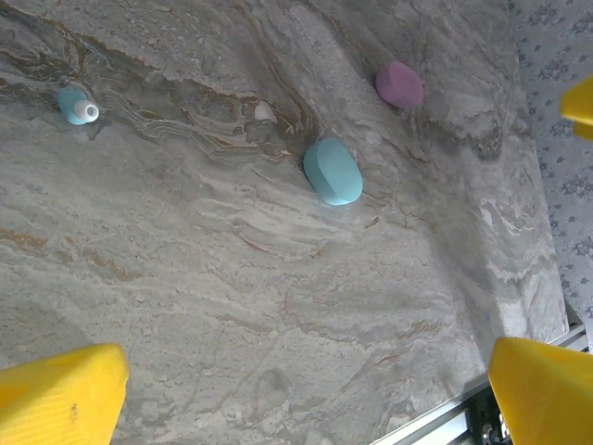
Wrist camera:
Operator: Determine the distance from the closed pink oval case @ 400,84 to the light blue earbud @ 76,105. Answer in centimeters. Return JSON.
Robot: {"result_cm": 30.8}
Operator: What's the extra depth of the closed blue oval charging case @ 334,171 beyond the spot at pixel 137,275 (centimeters)? Return JSON.
Robot: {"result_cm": 8.1}
Operator: please estimate depth for the light blue earbud @ 76,105
Answer in centimeters. Return JSON.
Robot: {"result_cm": 20.5}
Operator: How far do you reckon the marble table @ 278,306 is from the tiny pale earbud @ 265,112 (centimeters)? Return JSON.
Robot: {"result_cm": 15.9}
